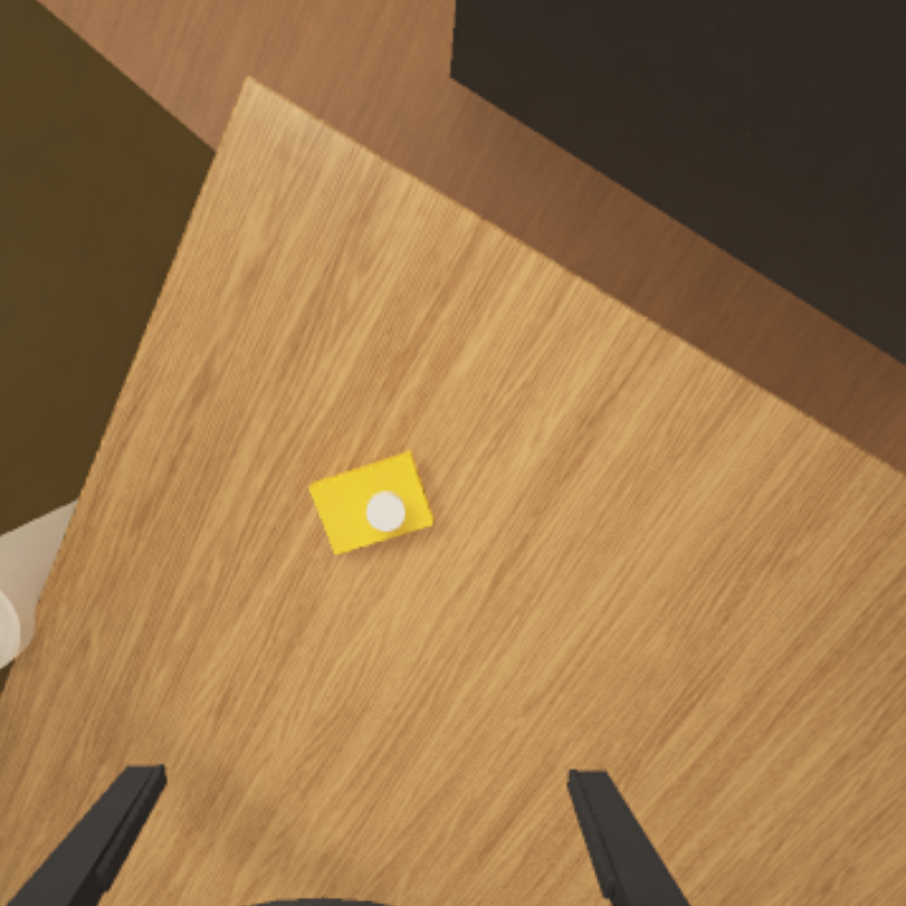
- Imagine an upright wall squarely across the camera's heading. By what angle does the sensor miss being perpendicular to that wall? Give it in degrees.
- approx. 12°
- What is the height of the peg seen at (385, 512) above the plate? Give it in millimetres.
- approx. 8 millimeters
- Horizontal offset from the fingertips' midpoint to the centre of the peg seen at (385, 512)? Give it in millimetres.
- approx. 32 millimeters
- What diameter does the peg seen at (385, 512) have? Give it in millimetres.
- approx. 27 millimeters
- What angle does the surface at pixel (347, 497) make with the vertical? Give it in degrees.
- approx. 90°
